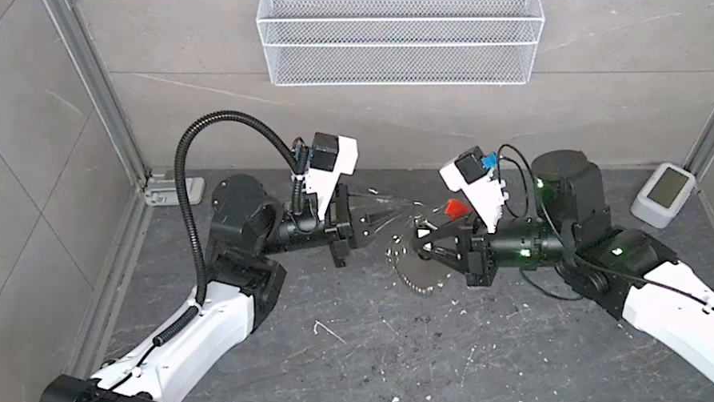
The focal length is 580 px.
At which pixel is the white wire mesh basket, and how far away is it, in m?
(307, 38), 0.963 m
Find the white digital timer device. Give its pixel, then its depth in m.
(658, 203), 1.124 m
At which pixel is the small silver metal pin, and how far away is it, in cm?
(317, 323), 100.2 cm
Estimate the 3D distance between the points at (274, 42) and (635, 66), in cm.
66.1
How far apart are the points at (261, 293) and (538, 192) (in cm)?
31.7
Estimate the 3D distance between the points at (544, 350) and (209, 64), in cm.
78.6
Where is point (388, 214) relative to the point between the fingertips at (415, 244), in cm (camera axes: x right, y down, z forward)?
-3.3, -3.7, -2.5
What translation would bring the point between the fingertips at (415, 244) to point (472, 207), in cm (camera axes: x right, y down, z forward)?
6.0, -4.4, -7.2
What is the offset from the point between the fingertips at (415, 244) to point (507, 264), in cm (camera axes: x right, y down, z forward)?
10.2, 2.0, -5.8
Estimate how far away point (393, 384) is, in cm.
93.1
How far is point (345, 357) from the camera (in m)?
0.960
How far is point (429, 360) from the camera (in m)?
0.958
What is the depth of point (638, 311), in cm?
54.6
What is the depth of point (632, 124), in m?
1.175
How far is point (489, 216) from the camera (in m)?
0.652
